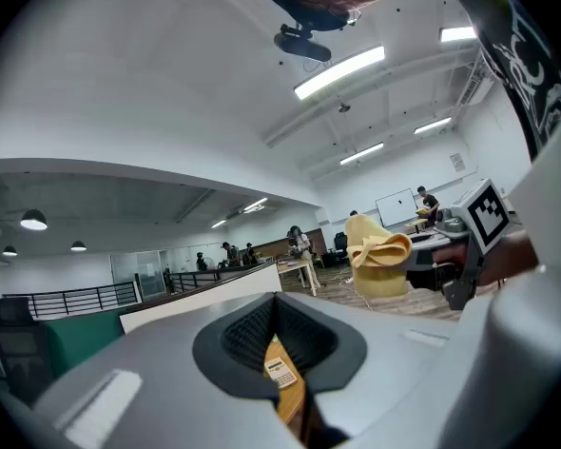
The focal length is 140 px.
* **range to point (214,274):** 2.9 m.
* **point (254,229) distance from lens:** 5.4 m.
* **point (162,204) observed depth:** 3.4 m.
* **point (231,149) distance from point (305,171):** 2.9 m.
